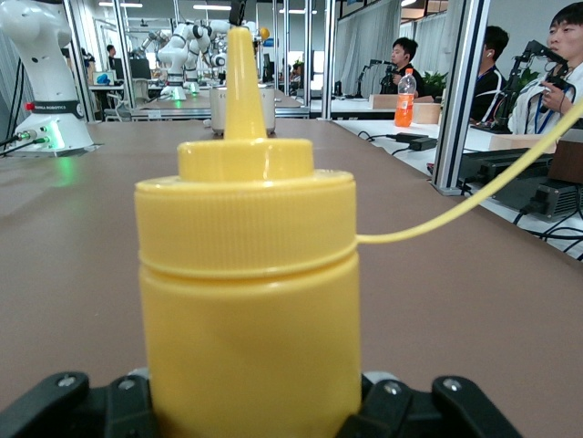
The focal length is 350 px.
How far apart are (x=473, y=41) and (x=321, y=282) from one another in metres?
0.74

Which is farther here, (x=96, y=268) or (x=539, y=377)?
(x=96, y=268)

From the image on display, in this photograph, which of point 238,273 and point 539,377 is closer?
point 238,273

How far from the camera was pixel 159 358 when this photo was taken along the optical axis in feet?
0.28

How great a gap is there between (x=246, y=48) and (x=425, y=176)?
83.2cm

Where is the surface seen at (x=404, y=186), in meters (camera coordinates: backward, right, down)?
(-0.779, 0.244, -0.075)

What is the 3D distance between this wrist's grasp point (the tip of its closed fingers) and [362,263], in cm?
31.6

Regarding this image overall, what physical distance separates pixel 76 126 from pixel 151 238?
3.998 feet

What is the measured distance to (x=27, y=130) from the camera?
1011 millimetres

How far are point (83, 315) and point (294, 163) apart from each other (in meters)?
0.37

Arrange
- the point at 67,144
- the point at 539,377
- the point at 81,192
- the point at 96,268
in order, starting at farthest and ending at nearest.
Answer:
1. the point at 67,144
2. the point at 81,192
3. the point at 96,268
4. the point at 539,377

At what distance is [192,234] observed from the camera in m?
0.07

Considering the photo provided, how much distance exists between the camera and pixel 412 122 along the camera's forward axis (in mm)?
1798

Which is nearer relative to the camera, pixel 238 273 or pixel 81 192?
pixel 238 273

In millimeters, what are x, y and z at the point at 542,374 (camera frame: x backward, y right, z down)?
(-294, 209, 129)

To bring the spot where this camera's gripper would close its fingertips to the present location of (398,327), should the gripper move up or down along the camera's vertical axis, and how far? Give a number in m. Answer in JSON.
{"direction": "down", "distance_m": 0.046}

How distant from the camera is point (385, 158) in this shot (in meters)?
1.03

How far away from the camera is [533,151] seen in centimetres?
25.6

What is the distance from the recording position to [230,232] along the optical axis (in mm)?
73

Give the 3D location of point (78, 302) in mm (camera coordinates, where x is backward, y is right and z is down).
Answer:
(-379, -233, 89)

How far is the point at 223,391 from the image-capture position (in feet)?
0.26

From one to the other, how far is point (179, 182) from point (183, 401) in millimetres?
51

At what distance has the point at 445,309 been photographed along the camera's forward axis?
0.37 m

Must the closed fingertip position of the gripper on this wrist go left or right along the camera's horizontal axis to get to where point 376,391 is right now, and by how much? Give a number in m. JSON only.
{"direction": "right", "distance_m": 0.037}

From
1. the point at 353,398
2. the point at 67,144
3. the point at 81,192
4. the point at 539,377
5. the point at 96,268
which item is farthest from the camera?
the point at 67,144

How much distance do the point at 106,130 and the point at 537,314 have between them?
1.62 metres

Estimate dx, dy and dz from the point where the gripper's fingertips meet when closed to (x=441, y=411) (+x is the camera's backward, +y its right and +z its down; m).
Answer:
(0.066, 0.052, -0.006)
